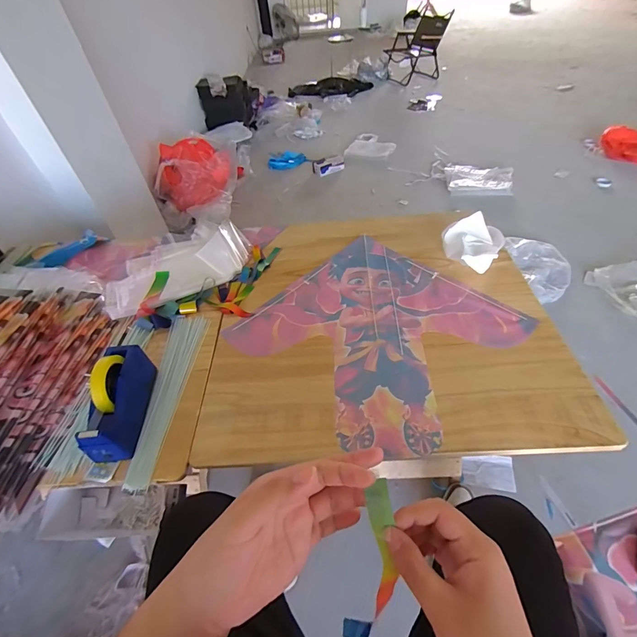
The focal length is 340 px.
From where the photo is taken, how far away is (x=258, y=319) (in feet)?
2.751

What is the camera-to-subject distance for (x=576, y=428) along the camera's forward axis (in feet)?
1.952

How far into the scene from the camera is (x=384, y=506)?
0.278m

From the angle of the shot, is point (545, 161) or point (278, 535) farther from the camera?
point (545, 161)

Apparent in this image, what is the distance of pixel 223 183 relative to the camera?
1.970 m

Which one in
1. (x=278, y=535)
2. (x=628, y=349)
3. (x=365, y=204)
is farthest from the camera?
(x=365, y=204)

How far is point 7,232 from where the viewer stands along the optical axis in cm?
108.1

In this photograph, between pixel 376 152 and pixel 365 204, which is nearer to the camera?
pixel 365 204

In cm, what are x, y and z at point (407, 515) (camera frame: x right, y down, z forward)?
(7.3, 16.1, 27.9)

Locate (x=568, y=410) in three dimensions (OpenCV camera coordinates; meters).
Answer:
(0.457, 0.168, 0.621)

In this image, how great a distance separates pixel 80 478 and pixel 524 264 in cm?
172.7

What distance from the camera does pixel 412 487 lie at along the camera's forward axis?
103.0 centimetres

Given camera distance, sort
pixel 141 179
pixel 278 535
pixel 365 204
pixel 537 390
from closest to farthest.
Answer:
pixel 278 535 < pixel 537 390 < pixel 141 179 < pixel 365 204

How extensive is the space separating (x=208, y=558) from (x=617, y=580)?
2.177 feet

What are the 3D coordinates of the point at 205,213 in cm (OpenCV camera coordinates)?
(-64.8, -60.3, 195.9)

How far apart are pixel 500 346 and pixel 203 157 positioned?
5.938ft

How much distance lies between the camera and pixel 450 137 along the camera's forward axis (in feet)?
7.915

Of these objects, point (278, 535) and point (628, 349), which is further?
point (628, 349)

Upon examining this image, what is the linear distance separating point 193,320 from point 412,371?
0.530m

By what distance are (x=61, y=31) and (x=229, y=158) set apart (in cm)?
91.8

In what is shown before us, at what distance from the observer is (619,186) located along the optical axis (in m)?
1.824

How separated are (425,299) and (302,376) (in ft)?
1.179

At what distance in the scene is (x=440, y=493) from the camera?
986 millimetres
